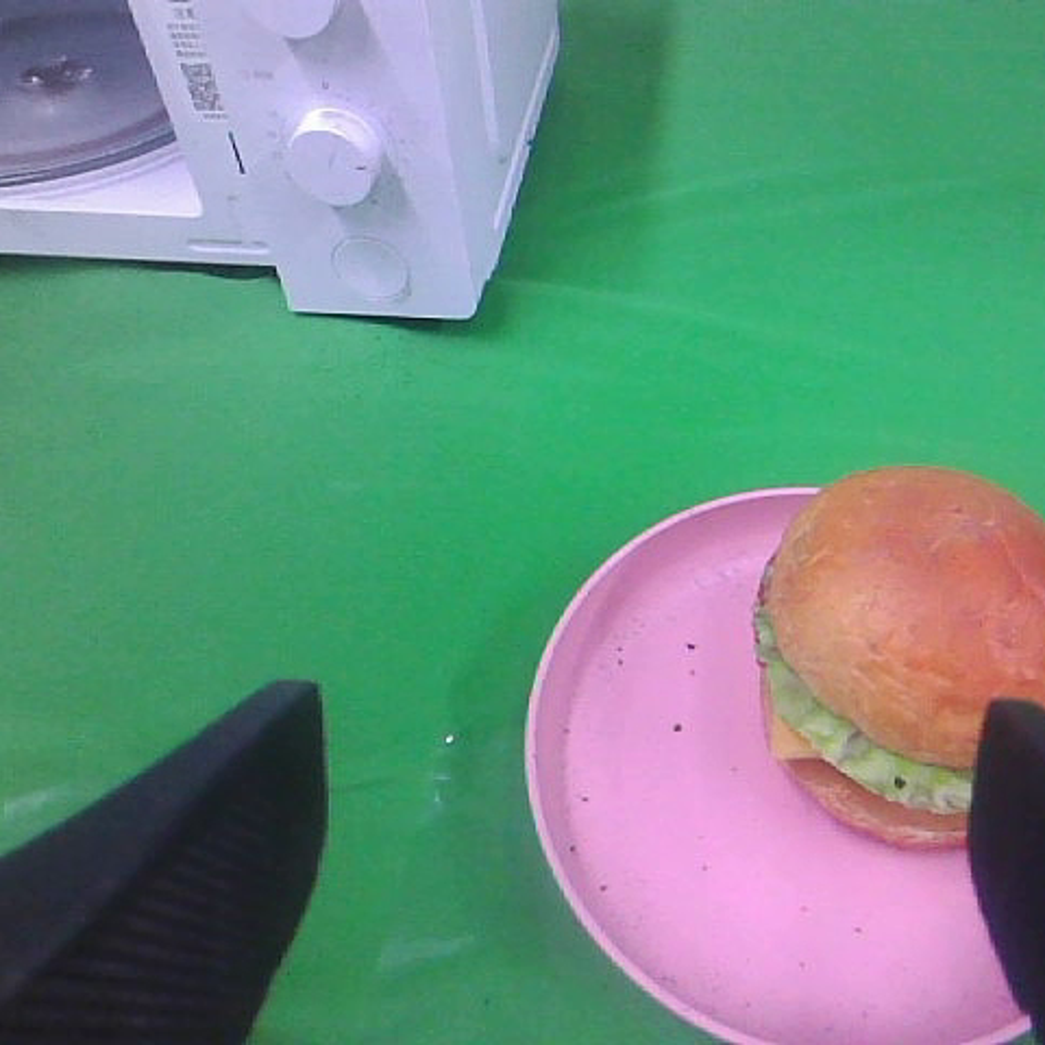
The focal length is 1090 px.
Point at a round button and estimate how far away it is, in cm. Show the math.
Pixel: (366, 262)
Edge pixels: (336, 268), (408, 268)
Size in the image = 408 - 336 = 72 px
Physical size ≈ 3.3 cm
Distance from the camera = focal length · physical size / size in the image = 1090 · 3.3 / 72 = 50.0 cm
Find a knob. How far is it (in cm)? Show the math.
Pixel: (334, 146)
Edge pixels: (314, 195), (354, 115)
Size in the image = √((354 - 314)² + (195 - 115)²) = 89 px
Physical size ≈ 3.7 cm
Distance from the camera = focal length · physical size / size in the image = 1090 · 3.7 / 89 = 45.3 cm
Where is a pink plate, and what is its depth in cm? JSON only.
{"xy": [773, 924], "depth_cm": 35.8}
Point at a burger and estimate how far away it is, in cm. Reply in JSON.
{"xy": [924, 597], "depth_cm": 31.9}
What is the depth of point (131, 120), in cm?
57.0
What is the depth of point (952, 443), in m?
0.503
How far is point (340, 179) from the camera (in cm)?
45.1
